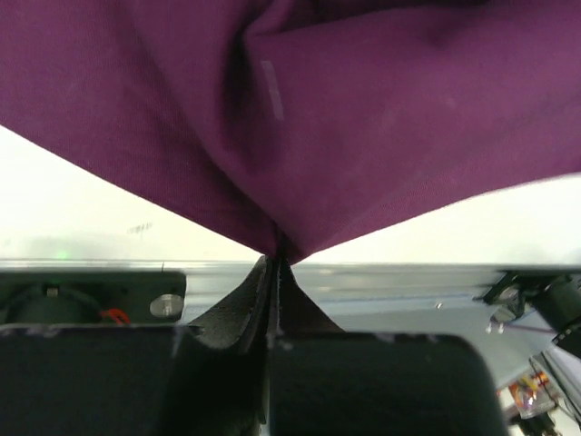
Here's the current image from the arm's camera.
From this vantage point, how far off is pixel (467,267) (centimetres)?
That's 42.2 centimetres.
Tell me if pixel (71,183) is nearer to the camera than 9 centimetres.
Nope
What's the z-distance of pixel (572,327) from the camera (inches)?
Maybe 17.7 inches.
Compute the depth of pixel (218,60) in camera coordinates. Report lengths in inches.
Somewhere near 5.8 inches.
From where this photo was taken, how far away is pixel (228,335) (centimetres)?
7.0 centimetres, roughly.
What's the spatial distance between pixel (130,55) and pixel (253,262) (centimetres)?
Somewhere around 19.8 centimetres.
